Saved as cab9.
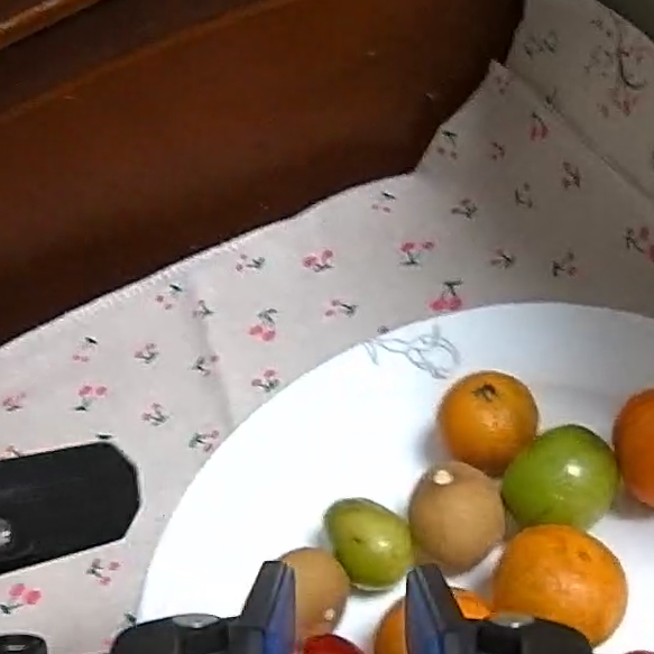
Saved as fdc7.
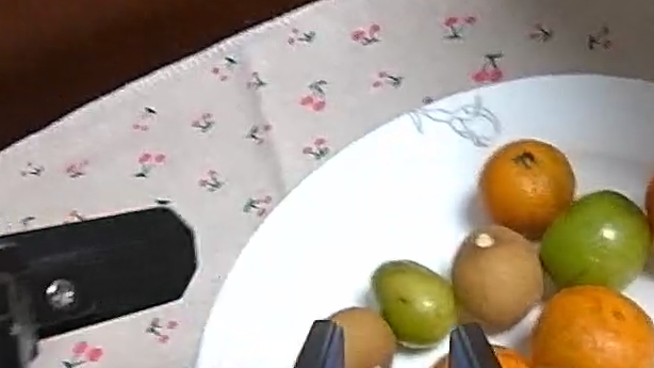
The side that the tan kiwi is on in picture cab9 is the right.
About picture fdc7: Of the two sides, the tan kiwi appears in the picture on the right.
